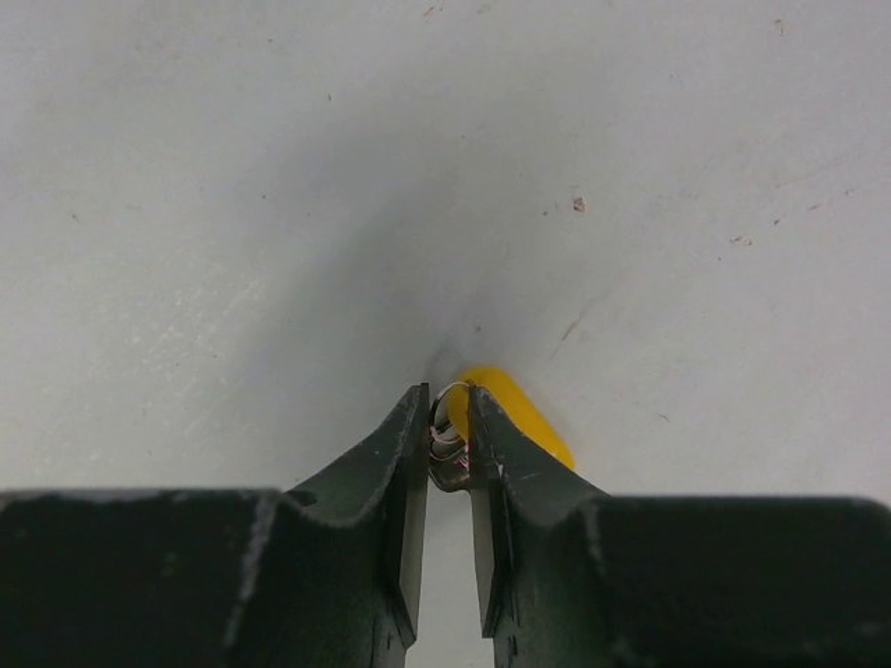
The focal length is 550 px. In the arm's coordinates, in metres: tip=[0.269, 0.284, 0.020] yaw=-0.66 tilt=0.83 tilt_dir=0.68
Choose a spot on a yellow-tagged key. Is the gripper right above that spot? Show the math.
Yellow-tagged key: at (493, 379)
Spot straight below the gripper: (443, 395)
Offset right in the picture ≈ 0.016 m
Offset up in the picture ≈ 0.004 m
Picture right, in the arm's axes = (cos(yaw), sin(yaw)) = (cos(-0.66), sin(-0.66)) = (0.790, -0.613)
Picture up, in the arm's axes = (-sin(yaw), cos(yaw)) = (0.613, 0.790)
Move = offset right × picture right + offset up × picture up = 0.016 × (0.790, -0.613) + 0.004 × (0.613, 0.790) = (0.015, -0.007) m
Target = tip + move = (0.269, 0.284) + (0.015, -0.007) = (0.284, 0.277) m
Distance to move = √(0.015² + (-0.007)²) = 0.017 m
Lined up (within 0.02 m)? 0.017 < 0.02, so yes
